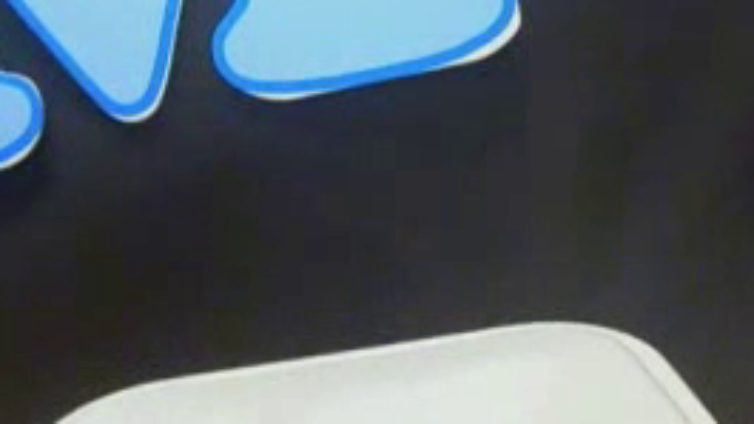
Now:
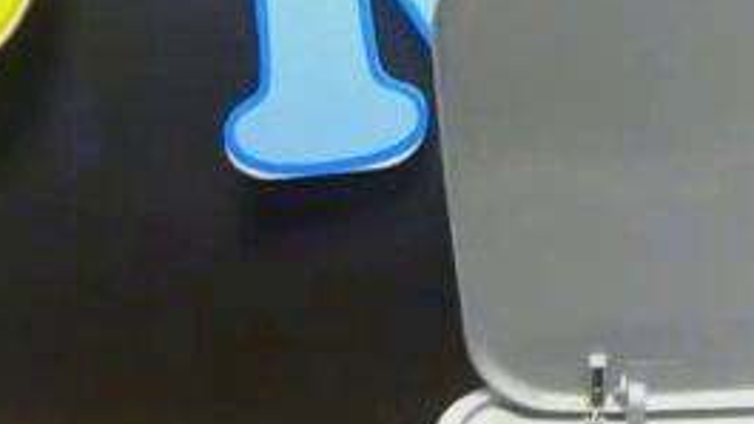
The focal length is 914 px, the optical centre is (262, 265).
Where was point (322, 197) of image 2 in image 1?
out of view
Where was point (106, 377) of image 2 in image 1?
out of view
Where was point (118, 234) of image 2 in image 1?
out of view
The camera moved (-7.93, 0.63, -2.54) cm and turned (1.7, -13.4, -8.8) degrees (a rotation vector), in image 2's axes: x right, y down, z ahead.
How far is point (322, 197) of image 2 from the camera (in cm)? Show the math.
Same point in image 1: out of view, so can't triangulate
Depth by eye ≈ 52.5 cm
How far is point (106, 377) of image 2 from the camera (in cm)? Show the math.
Same point in image 1: out of view, so can't triangulate
Depth by eye ≈ 61.4 cm
